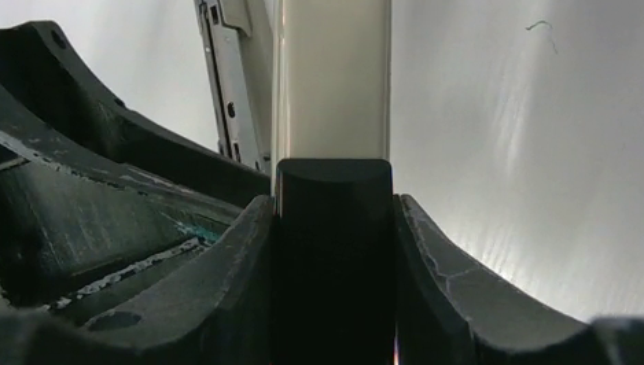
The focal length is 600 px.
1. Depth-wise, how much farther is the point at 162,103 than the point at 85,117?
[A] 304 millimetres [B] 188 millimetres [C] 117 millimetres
[B] 188 millimetres
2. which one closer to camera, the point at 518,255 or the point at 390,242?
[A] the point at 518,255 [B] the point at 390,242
[B] the point at 390,242
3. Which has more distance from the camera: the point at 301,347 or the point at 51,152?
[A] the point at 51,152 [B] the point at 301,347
[A] the point at 51,152
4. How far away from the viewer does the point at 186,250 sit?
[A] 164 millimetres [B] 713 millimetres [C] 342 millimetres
[A] 164 millimetres
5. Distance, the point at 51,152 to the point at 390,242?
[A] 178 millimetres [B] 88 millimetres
[B] 88 millimetres
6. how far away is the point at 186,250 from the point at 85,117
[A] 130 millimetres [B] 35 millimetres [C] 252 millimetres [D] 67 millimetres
[D] 67 millimetres
